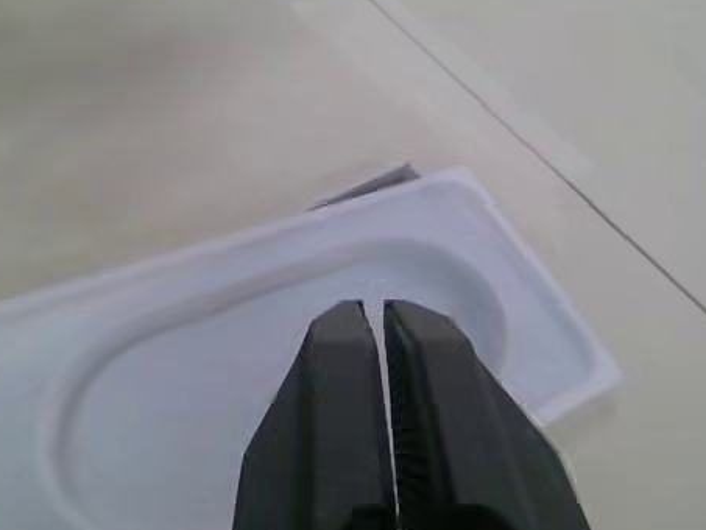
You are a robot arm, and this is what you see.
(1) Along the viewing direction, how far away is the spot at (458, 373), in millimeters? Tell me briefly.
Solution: Roughly 72 mm from the viewpoint.
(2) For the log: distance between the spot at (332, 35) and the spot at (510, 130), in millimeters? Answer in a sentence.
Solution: My estimate is 96 mm.
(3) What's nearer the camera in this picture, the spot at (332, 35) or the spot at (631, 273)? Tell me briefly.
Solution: Going with the spot at (631, 273).
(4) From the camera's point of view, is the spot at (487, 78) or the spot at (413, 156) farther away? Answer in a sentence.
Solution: That's the spot at (487, 78).
